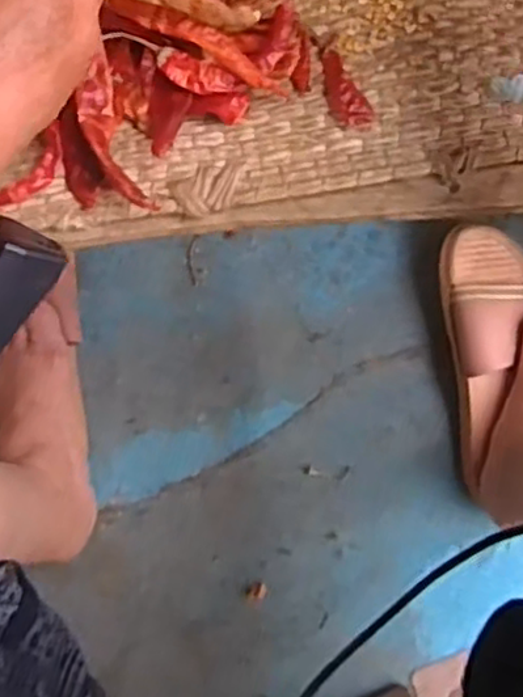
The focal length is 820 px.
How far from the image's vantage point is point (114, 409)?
2.594ft

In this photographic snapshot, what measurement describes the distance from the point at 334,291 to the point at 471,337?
13.4 cm

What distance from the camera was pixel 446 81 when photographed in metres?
0.371

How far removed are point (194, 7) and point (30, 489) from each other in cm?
36.3

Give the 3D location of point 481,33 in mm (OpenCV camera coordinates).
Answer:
(108, -154, 374)

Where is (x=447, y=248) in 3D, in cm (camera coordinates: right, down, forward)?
(16.5, -9.0, 71.7)

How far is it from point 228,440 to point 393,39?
466 mm

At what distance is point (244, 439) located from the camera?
0.776 metres

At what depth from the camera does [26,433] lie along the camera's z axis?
70.6 cm

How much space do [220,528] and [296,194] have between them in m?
0.467

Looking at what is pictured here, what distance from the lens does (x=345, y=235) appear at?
770 mm

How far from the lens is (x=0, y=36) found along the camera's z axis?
0.924ft

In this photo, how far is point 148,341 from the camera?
0.790 m

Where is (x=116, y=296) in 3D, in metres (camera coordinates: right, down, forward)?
(-0.135, -0.054, 0.795)

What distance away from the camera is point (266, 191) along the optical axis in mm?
365

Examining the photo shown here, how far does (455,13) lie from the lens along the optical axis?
379 millimetres

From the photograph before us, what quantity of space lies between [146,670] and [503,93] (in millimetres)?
584

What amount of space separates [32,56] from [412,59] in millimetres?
184
